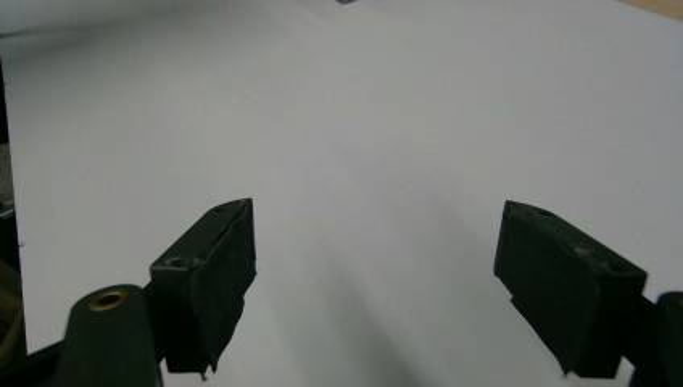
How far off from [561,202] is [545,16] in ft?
0.681

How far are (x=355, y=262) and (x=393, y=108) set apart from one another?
12.0 cm

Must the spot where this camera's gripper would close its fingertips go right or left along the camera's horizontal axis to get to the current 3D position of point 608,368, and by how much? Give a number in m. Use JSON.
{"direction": "right", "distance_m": 0.046}

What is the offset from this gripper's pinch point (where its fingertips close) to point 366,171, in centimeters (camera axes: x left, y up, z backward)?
(-0.7, 2.2, -10.1)

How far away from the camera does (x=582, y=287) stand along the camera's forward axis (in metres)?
0.069

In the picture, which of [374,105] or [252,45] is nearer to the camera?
[374,105]

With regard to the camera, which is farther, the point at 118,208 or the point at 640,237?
the point at 118,208

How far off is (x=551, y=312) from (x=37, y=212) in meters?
0.274

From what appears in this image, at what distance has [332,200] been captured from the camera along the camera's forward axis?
0.202 metres

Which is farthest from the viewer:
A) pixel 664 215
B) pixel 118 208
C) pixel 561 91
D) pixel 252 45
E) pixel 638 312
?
pixel 252 45

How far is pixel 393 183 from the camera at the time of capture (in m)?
0.206

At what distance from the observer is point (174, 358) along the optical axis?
0.231ft

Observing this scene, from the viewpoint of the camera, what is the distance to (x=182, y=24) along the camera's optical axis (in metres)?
0.353

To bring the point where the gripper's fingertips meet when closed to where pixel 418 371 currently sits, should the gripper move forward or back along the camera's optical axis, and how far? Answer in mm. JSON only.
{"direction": "forward", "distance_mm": 33}

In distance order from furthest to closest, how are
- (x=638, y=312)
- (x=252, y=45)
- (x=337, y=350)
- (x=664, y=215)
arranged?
(x=252, y=45) > (x=664, y=215) > (x=337, y=350) > (x=638, y=312)

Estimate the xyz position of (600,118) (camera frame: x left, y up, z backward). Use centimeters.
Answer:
(-16.8, 4.9, -22.4)

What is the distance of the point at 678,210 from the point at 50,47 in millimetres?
518

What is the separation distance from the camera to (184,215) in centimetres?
20.5

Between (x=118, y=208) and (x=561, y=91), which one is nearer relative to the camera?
(x=118, y=208)

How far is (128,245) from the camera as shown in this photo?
19.5cm

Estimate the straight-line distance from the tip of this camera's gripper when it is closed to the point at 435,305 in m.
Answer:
0.073

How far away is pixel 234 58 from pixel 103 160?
13.5 cm

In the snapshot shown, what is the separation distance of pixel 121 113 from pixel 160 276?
0.258m

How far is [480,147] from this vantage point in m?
0.217

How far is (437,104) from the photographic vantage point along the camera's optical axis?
24.5 cm

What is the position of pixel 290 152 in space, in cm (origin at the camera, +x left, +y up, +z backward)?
(3.2, 2.8, -22.9)

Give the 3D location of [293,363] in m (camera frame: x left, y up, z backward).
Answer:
(0.020, -0.073, -0.151)
